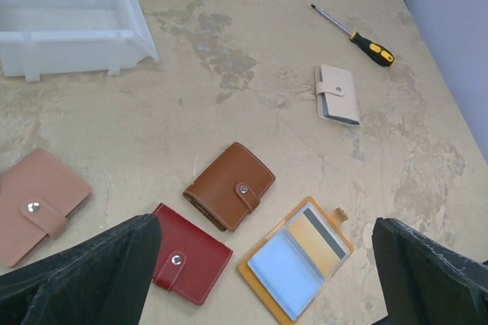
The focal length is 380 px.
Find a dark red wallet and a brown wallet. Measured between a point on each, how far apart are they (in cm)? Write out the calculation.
Dark red wallet: at (193, 255), depth ≈ 43.0 cm
Brown wallet: at (229, 186), depth ≈ 48.6 cm
Gap across the image ≈ 8.1 cm
Depth gap = 48.6 - 43.0 = 5.6 cm
Total distance = √(gap across the image² + depth gap²) = √(8.1² + 5.6²) = 9.8 cm
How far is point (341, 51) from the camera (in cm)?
73.2
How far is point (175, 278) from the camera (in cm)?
40.9
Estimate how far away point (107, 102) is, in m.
0.475
